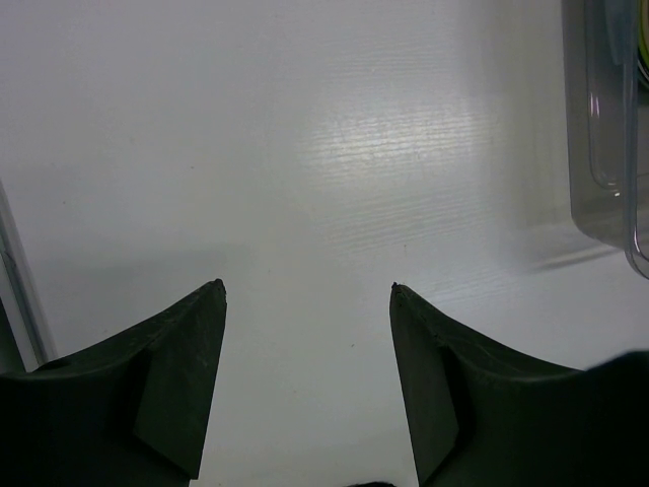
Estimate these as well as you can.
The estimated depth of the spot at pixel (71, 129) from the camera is 0.276m.
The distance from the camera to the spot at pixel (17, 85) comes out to 0.265m.
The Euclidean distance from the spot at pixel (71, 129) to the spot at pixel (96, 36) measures 0.066m.
